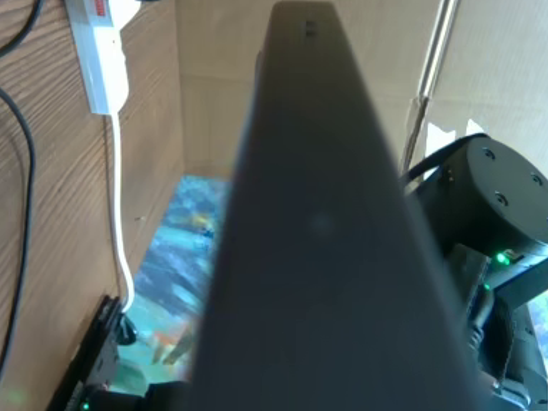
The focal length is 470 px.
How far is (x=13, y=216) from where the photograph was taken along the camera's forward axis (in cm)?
37.3

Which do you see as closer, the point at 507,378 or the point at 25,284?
the point at 507,378

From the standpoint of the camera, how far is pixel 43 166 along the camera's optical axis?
1.341 feet

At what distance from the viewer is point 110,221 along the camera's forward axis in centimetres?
57.2

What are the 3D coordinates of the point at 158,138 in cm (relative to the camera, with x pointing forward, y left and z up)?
(73.3, 18.4, 10.6)

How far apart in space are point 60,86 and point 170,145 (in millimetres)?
388

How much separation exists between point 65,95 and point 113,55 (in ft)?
0.243

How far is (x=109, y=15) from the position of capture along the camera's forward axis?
40.6cm

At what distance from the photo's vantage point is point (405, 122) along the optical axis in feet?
2.809

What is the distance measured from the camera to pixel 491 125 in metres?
0.847

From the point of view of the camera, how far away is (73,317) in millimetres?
500

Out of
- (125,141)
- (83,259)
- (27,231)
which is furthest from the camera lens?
(125,141)

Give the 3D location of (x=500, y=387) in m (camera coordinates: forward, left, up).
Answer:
(0.232, -0.113, -0.091)

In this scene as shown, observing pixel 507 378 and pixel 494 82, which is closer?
pixel 507 378

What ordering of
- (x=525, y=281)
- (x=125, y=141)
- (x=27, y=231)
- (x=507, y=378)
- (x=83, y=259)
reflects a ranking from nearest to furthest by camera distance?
1. (x=525, y=281)
2. (x=507, y=378)
3. (x=27, y=231)
4. (x=83, y=259)
5. (x=125, y=141)

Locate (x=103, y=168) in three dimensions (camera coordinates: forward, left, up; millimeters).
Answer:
(538, 199, 43)

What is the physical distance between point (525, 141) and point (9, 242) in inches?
33.35

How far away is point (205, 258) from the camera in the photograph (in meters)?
1.086

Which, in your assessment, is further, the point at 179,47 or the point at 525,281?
the point at 179,47

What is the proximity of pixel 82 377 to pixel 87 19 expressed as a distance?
0.364 meters

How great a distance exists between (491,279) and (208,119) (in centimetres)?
73.3

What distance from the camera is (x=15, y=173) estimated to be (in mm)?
369

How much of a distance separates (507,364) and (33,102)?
39.0cm
